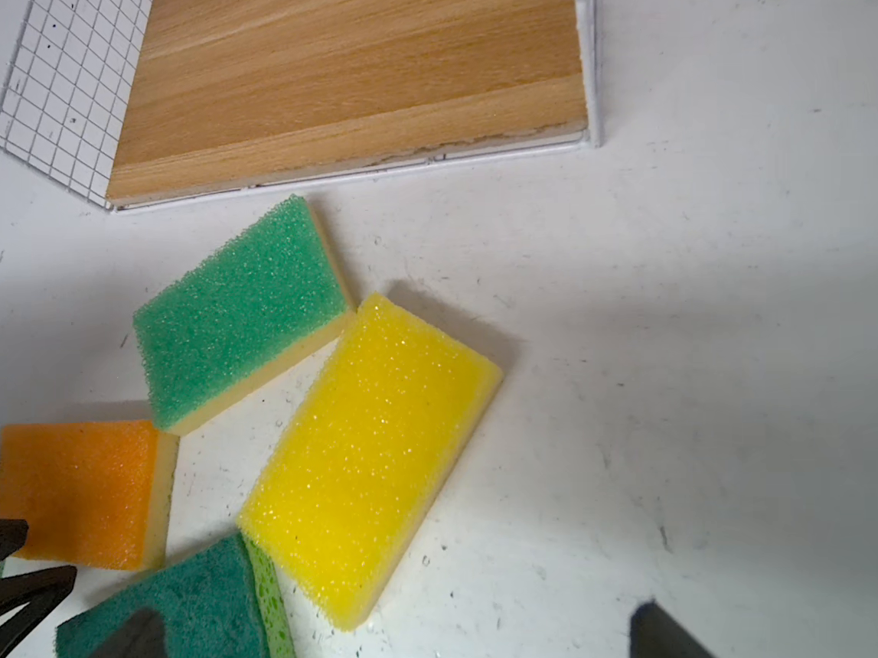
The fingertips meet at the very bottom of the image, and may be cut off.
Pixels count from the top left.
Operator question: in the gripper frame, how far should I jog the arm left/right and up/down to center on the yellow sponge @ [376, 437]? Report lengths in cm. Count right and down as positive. (-0.6, 4.4)
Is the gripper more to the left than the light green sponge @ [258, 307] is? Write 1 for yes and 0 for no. 0
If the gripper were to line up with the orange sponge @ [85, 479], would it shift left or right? left
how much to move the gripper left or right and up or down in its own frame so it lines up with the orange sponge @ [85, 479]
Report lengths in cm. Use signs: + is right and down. (-16.2, 9.8)
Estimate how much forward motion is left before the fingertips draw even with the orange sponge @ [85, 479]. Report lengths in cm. 15.1
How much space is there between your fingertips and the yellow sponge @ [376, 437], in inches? 4.8
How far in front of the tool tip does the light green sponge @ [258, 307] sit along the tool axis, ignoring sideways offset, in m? 0.173
